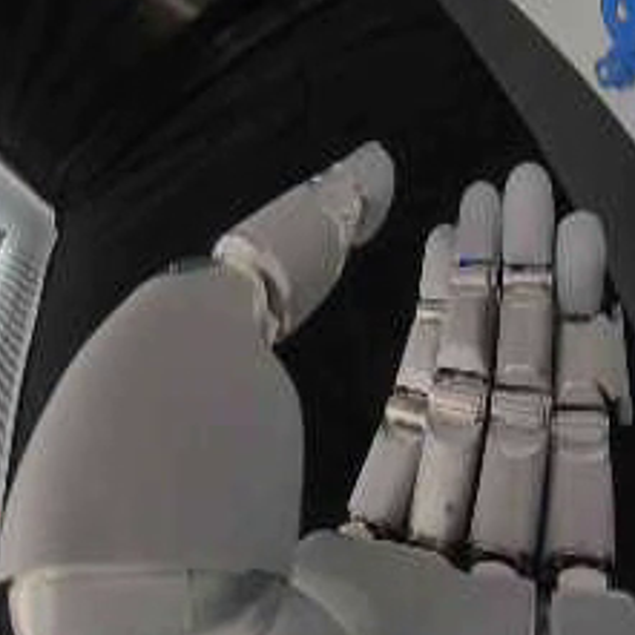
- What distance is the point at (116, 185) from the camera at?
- 1.586 metres.
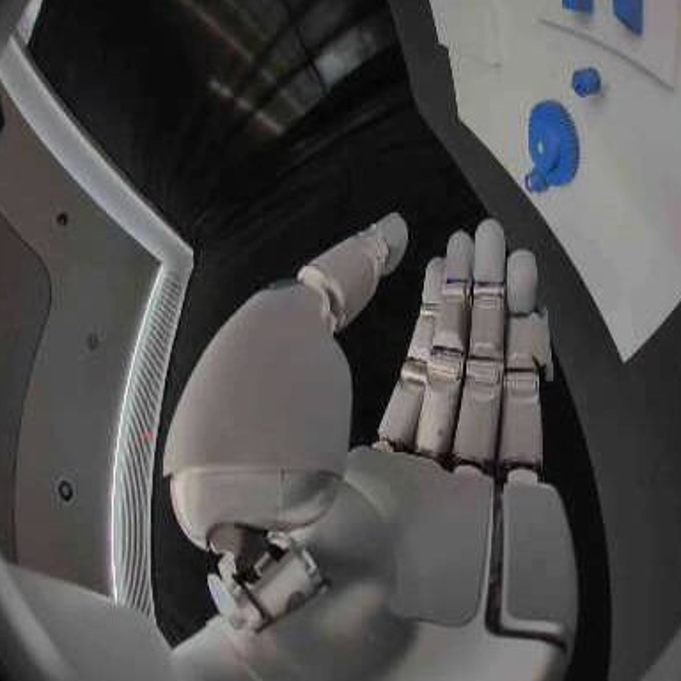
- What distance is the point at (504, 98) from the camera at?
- 0.161 metres.
